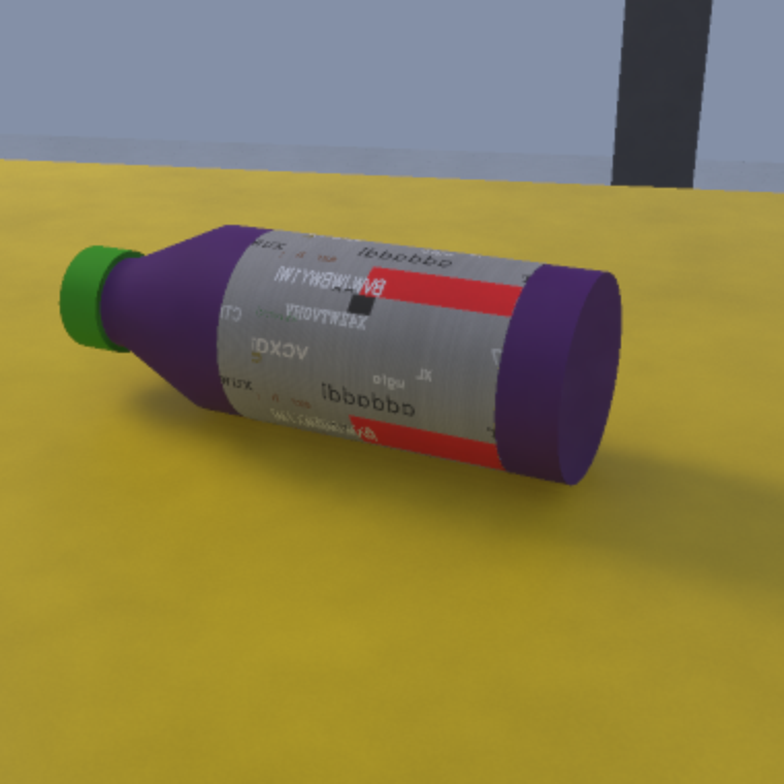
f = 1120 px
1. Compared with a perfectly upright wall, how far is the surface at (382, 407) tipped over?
12 degrees.
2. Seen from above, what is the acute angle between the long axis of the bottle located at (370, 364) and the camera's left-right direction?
26 degrees.
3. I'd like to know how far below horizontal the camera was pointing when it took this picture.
23 degrees.
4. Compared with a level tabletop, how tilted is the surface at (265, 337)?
74 degrees.
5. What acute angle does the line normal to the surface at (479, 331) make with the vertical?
52 degrees.
